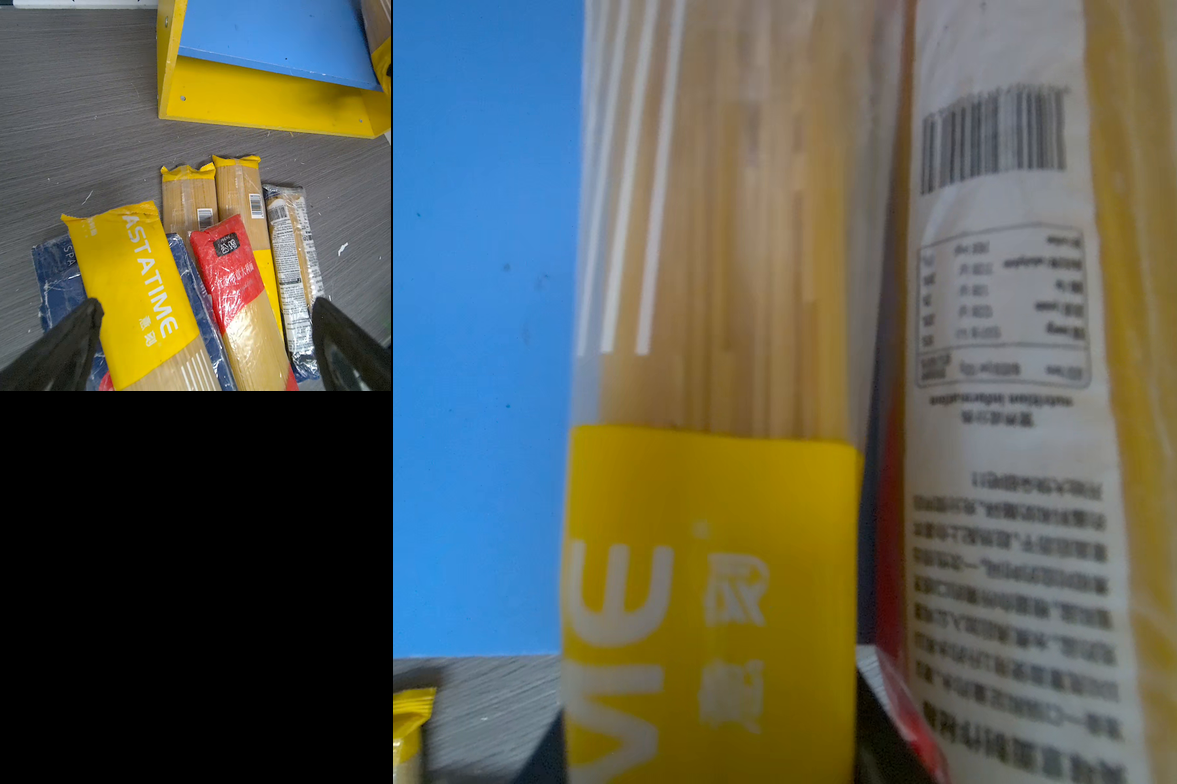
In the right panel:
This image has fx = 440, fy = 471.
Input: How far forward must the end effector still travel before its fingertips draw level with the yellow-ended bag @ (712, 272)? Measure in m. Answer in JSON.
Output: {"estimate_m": 0.017}
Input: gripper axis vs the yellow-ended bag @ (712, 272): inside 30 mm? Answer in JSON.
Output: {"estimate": false}
